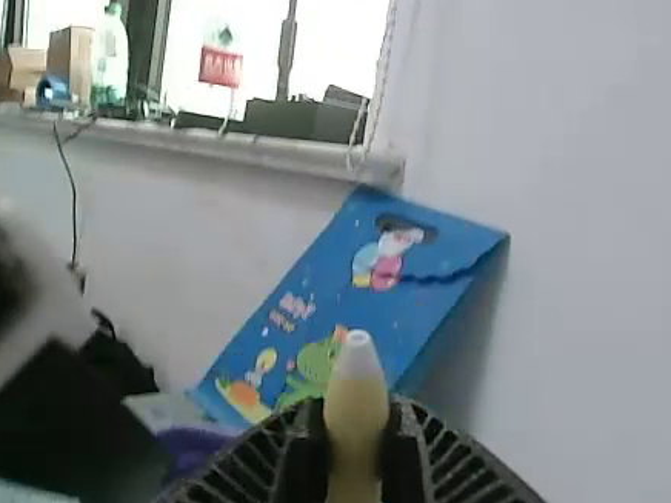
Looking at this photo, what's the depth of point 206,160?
0.857 metres.
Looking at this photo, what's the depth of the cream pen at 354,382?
0.120 metres.
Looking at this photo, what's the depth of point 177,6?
1.258 metres.
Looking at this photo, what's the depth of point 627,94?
0.471 metres.
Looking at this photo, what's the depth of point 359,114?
0.703 metres.
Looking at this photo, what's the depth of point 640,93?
0.463 metres.
